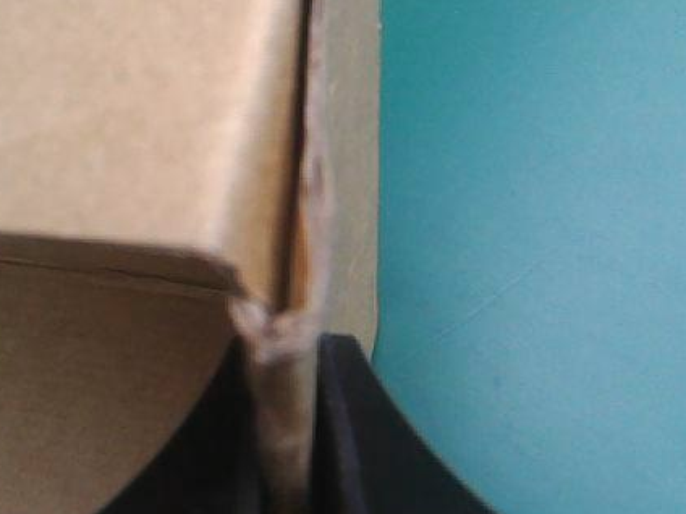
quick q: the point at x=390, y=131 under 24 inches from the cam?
yep

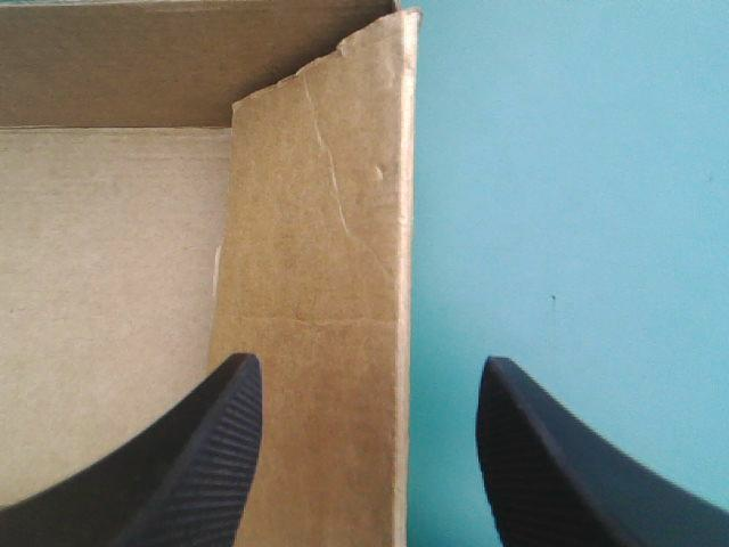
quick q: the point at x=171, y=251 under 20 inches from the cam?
yep

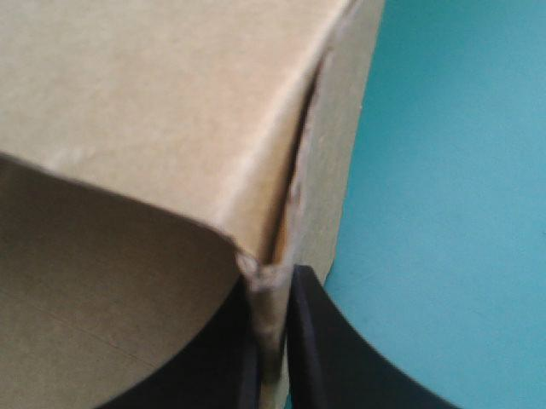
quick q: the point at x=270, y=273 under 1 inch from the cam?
nope

